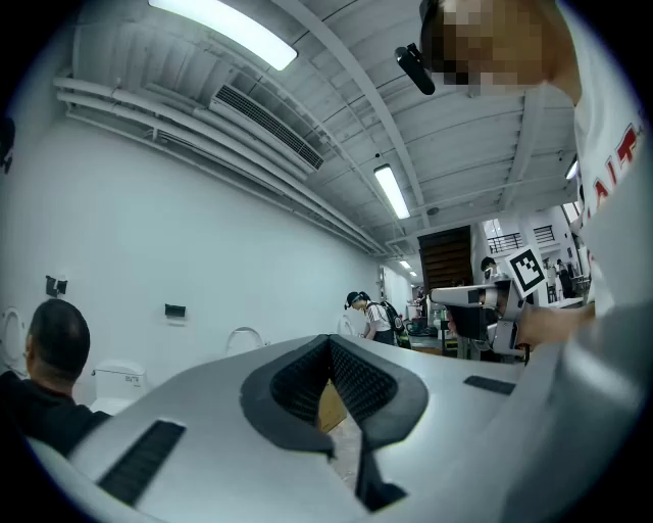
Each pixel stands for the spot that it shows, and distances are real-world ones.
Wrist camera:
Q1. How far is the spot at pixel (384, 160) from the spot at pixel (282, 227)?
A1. Approx. 1.58 meters

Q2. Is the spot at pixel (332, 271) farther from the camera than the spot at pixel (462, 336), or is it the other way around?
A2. The spot at pixel (332, 271)

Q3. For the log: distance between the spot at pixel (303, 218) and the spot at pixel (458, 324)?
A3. Approx. 2.37 meters

